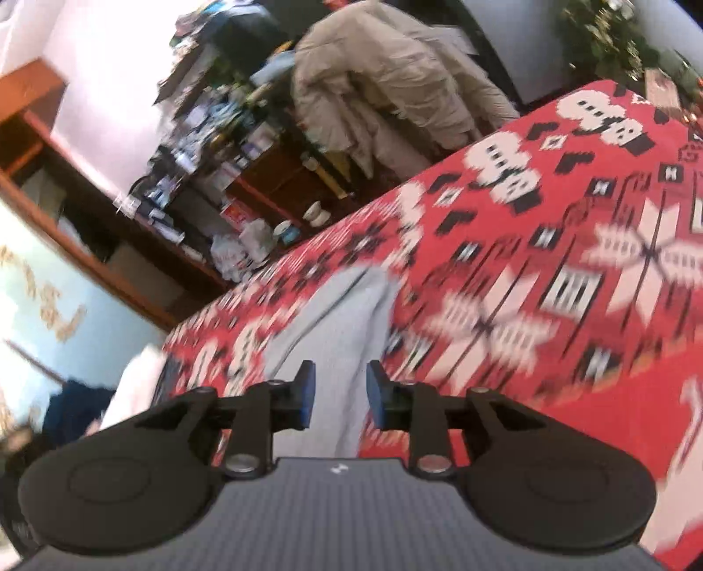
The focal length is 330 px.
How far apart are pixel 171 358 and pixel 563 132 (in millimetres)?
586

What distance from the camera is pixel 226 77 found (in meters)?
1.470

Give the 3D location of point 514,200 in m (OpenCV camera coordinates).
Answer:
(0.134, -0.068, 0.217)

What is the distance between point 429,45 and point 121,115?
7.725ft

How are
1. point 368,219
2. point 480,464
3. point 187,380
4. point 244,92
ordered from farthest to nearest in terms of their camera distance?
1. point 244,92
2. point 187,380
3. point 368,219
4. point 480,464

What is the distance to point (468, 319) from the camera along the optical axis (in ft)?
0.617

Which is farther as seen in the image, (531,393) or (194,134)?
(194,134)

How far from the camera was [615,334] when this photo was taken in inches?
4.66

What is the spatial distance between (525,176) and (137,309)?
2037 millimetres

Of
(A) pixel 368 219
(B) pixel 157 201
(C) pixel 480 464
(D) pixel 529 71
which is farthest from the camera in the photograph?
(B) pixel 157 201

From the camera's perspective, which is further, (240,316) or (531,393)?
(240,316)

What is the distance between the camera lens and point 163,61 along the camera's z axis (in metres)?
1.486

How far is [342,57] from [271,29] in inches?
28.69

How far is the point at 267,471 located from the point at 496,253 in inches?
7.89

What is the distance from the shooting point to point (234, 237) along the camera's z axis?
83.38 inches

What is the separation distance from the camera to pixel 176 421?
0.073m

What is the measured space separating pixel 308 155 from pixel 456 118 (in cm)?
94.6

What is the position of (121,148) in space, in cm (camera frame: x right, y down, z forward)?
(-178.2, -115.7, 205.9)

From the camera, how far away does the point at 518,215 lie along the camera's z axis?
0.206 metres

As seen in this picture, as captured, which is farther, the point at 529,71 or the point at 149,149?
the point at 149,149

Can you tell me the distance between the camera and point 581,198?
0.570 ft

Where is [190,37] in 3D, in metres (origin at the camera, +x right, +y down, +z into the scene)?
(-0.832, -1.425, 1.288)

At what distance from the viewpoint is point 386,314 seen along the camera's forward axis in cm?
23.4
